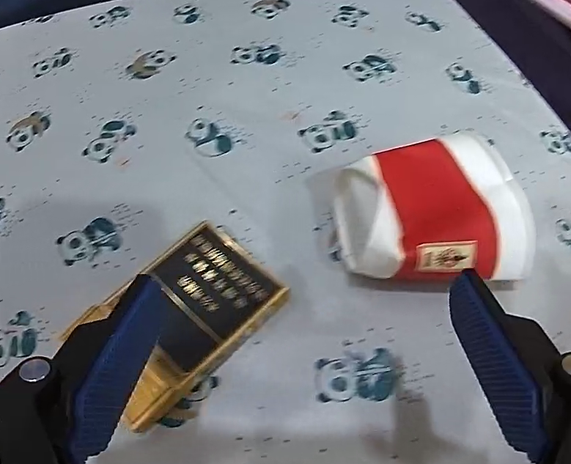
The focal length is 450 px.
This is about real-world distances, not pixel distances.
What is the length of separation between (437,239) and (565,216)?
114mm

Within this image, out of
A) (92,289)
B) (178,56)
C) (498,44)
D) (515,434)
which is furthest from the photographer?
(498,44)

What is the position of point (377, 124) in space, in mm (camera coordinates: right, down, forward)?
(58, -67, 275)

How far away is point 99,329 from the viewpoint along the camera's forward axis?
0.298ft

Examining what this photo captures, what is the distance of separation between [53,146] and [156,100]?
0.08 m

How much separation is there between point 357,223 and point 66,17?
0.34m

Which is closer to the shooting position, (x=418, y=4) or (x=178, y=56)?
(x=178, y=56)

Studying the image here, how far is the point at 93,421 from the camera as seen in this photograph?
2.94 inches

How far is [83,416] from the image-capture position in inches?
2.79

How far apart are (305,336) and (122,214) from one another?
0.12 meters

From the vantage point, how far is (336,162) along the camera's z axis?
259mm

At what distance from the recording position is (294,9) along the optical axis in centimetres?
34.6

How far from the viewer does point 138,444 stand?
0.576ft

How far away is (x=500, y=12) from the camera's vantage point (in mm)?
529

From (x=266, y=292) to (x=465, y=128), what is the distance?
174mm

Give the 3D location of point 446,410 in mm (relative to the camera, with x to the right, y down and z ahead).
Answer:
(71, 84, 185)

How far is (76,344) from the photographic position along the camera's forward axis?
0.09m

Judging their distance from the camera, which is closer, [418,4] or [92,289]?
[92,289]

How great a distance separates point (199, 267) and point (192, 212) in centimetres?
4.2

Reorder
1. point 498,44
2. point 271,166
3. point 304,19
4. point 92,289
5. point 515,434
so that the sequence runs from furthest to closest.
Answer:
point 498,44
point 304,19
point 271,166
point 92,289
point 515,434

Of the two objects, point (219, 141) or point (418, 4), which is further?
point (418, 4)

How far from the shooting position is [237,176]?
9.97 inches

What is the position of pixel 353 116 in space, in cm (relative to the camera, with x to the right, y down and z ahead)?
(4.4, -7.3, 27.9)
